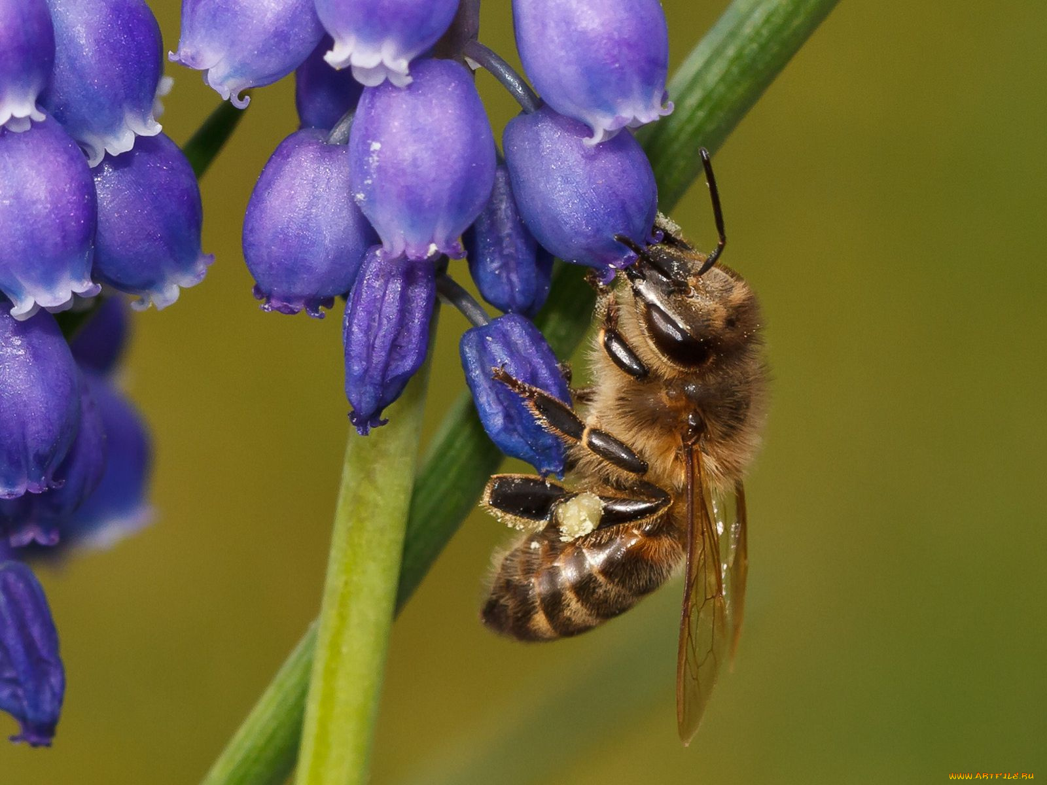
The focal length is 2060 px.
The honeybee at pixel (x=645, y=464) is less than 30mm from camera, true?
Nope.

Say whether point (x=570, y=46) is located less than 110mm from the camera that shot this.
Yep.

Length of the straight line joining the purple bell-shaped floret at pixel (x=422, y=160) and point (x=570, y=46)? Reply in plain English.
I'd say 4mm.

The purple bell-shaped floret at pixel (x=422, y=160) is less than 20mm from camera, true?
Nope.

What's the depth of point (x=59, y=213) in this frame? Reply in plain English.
Around 46mm.

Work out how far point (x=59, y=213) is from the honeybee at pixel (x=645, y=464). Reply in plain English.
They're about 24mm apart.

